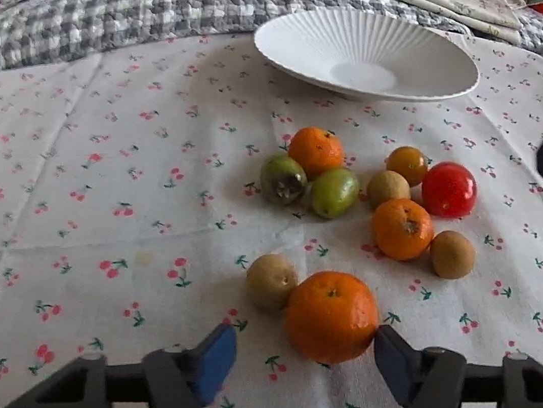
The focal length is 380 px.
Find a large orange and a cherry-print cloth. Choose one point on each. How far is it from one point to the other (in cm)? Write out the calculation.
Large orange: pixel (331, 313), depth ≈ 15.3 cm
Cherry-print cloth: pixel (89, 208), depth ≈ 22.3 cm
Gap across the image ≈ 16.4 cm
Depth gap = 22.3 − 15.3 = 7.0 cm
Distance = √(gap across the image² + depth gap²) = √(16.4² + 7.0²) = 17.8 cm
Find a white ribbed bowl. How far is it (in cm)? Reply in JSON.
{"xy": [348, 52], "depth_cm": 36.7}
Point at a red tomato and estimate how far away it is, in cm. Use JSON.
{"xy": [450, 187], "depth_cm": 22.3}
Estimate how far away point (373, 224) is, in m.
0.209
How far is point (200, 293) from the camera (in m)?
0.190
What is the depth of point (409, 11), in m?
0.427
